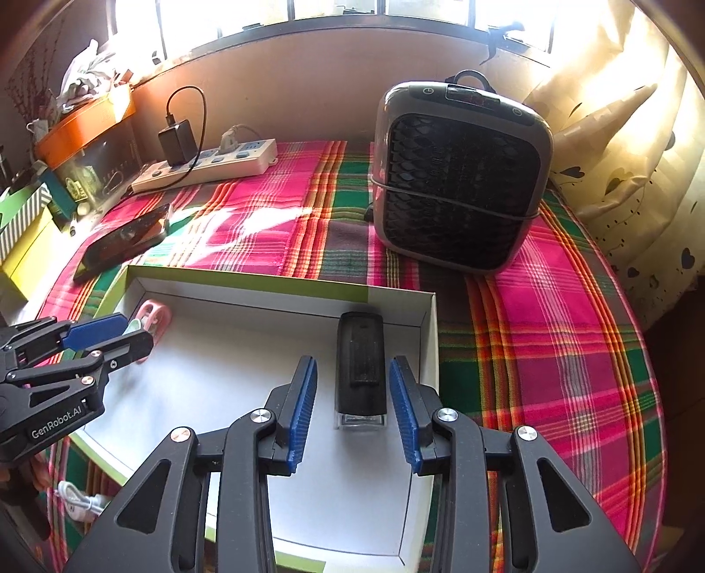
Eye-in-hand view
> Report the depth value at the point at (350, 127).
15.3 inches
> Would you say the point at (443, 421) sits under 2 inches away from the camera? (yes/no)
no
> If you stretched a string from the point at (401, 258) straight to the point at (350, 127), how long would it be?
12.2 inches
